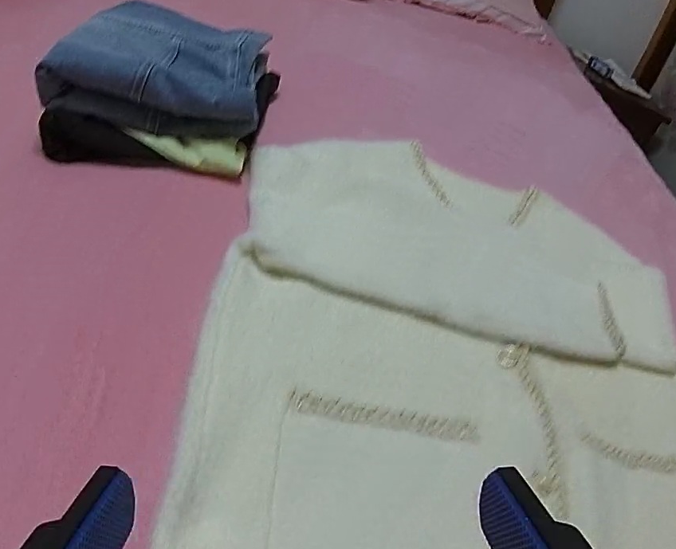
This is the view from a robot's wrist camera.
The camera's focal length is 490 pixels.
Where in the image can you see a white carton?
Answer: This photo doesn't show any white carton.
Taking depth into account, what's the distance between the surface at (425,473) and the surface at (548,235)? Answer in a sentence.
Answer: The actual distance between the surface at (425,473) and the surface at (548,235) is close to 41.2 cm.
Locate a cream knit cardigan and estimate the distance from the camera (cm).
Answer: (432,409), 37.4 cm
